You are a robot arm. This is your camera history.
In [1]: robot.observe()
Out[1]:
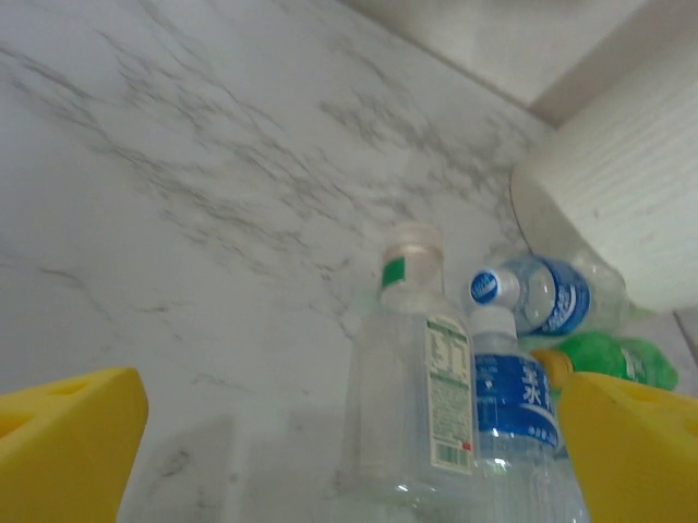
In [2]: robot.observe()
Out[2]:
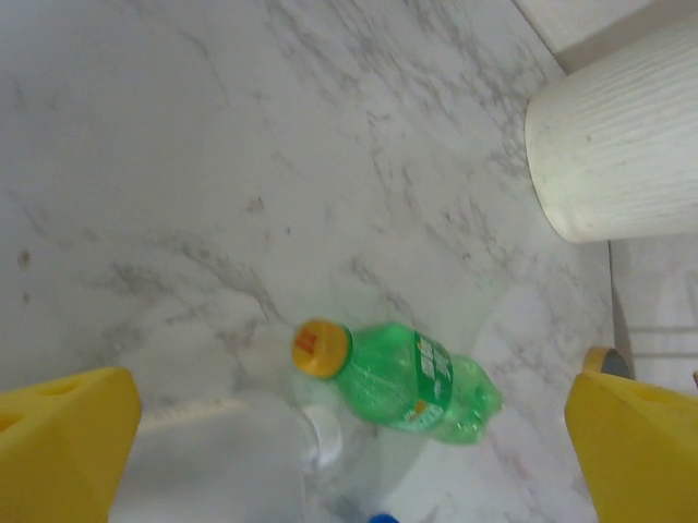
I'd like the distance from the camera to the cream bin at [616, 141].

Somewhere near 44.6cm.

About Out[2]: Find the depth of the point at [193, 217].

Approximately 22.7cm.

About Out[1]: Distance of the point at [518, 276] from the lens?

The camera is 31.5cm from the point at [518, 276].

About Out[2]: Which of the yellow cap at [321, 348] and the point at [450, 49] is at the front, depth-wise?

Closer: the yellow cap at [321, 348]

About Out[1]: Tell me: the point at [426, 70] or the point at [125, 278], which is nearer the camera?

The nearer one is the point at [125, 278].

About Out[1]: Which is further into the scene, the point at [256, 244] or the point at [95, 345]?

The point at [256, 244] lies farther out.

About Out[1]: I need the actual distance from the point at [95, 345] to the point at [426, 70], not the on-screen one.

approx 43.6cm

